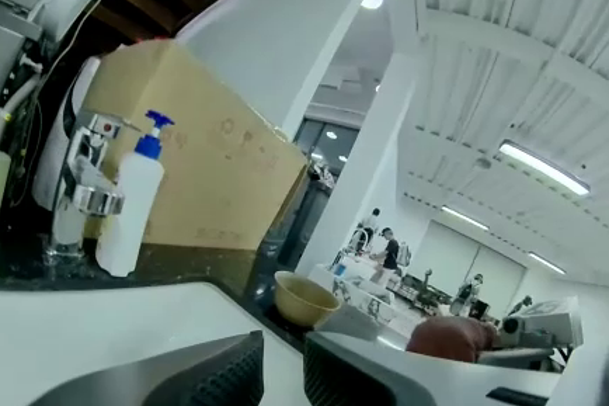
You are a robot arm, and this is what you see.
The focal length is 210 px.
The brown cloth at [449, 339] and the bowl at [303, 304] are 7.8 inches apart.
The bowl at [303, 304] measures 3.7 inches across.
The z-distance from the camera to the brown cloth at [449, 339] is 5.2 inches.
